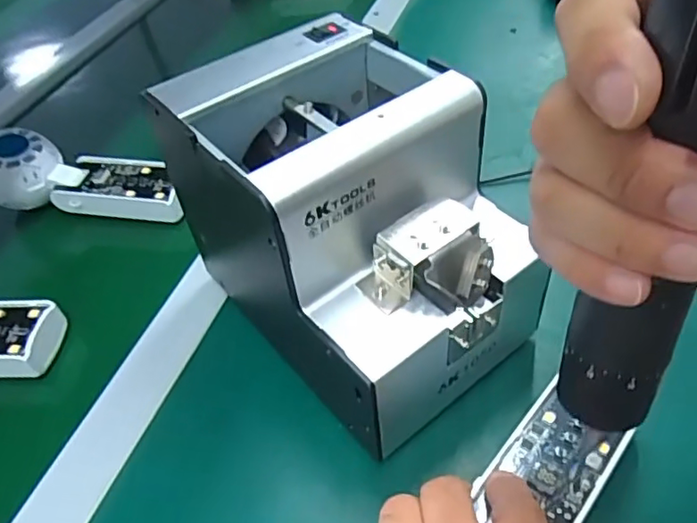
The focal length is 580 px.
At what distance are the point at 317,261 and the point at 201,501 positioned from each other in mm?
139

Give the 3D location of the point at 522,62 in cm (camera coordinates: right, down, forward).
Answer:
(17.3, -19.8, 57.4)

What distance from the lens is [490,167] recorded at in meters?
0.465

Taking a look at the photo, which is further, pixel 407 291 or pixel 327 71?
pixel 327 71

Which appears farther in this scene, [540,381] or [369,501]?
[540,381]

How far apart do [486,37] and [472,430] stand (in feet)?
1.458

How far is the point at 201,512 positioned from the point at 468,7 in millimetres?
563

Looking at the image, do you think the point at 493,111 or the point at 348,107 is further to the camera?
the point at 493,111

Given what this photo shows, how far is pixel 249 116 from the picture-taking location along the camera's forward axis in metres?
0.301

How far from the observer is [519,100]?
0.525 m

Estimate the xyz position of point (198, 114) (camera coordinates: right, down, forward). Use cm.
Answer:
(-7.1, -7.0, 28.1)

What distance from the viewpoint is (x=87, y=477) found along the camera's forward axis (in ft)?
1.005

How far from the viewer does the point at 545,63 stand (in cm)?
56.5

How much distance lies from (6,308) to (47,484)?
5.29 inches

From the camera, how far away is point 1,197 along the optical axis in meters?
0.467

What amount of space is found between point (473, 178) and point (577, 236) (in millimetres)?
148

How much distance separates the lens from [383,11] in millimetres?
668

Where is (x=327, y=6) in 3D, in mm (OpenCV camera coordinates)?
(-27, -332, 764)

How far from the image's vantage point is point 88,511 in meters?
0.296

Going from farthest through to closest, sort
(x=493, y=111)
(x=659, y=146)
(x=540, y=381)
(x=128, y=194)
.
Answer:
(x=493, y=111) > (x=128, y=194) > (x=540, y=381) > (x=659, y=146)

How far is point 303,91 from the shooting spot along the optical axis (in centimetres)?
31.8

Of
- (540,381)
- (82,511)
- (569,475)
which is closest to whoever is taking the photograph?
(569,475)

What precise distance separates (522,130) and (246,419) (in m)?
0.327
